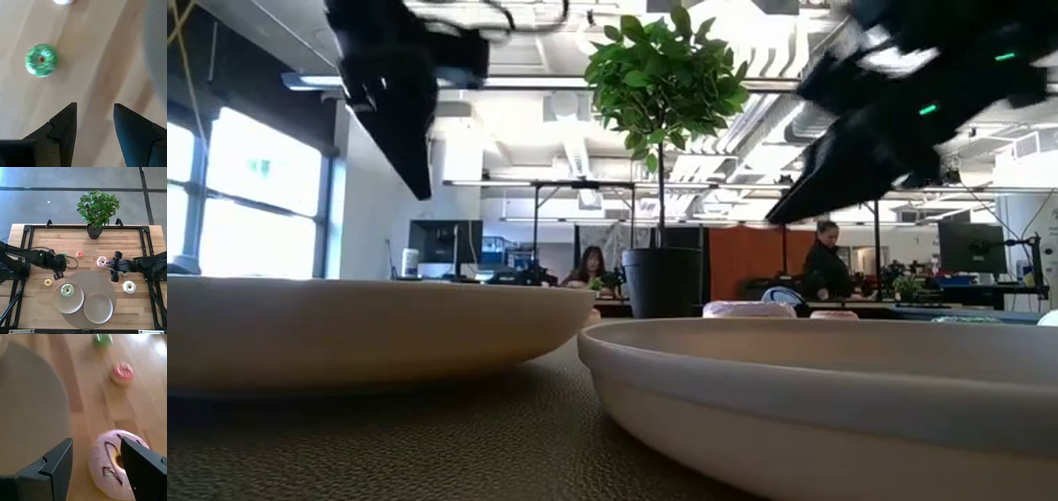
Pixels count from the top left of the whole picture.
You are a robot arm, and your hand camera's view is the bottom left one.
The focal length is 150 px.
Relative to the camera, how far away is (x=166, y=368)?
353mm

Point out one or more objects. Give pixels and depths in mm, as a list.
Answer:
- large pink donut [108, 466]: 169 mm

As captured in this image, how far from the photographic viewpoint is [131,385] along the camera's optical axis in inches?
11.75

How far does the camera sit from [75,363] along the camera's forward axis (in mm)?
311

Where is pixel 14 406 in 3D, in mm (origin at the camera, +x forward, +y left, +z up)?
(231, 106, 17)

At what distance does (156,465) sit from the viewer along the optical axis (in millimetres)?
66

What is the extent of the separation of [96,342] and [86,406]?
0.604 ft

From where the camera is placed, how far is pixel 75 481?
184mm

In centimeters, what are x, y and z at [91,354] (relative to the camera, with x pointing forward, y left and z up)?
(33.8, -1.7, 14.2)

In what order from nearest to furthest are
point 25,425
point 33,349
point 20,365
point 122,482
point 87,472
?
1. point 122,482
2. point 87,472
3. point 25,425
4. point 20,365
5. point 33,349

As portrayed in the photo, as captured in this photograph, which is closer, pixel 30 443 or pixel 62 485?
pixel 62 485

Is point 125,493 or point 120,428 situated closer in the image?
point 125,493

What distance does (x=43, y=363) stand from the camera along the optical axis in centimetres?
29.5

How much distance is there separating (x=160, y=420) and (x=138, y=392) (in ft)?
0.220

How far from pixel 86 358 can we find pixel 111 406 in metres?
0.134

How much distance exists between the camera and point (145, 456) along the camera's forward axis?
7.4 cm

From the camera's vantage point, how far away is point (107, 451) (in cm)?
17.8

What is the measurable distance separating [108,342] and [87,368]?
0.315 feet
